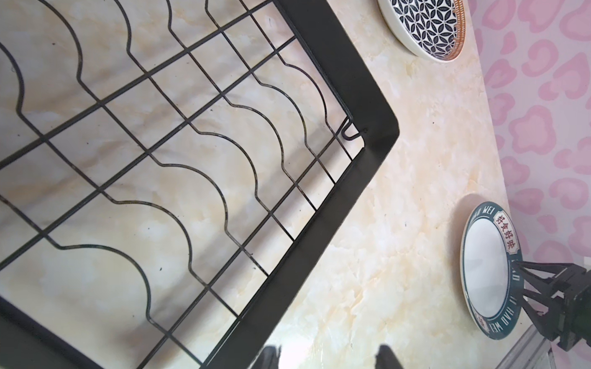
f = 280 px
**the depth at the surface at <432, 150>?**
Roughly 41.0 cm

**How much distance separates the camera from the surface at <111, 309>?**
Roughly 19.0 cm

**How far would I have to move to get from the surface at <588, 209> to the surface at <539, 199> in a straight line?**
Roughly 7.6 cm

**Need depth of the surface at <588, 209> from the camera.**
Roughly 45.3 cm

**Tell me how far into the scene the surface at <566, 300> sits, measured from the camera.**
Roughly 32.5 cm

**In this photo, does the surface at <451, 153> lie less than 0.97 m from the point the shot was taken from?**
Yes

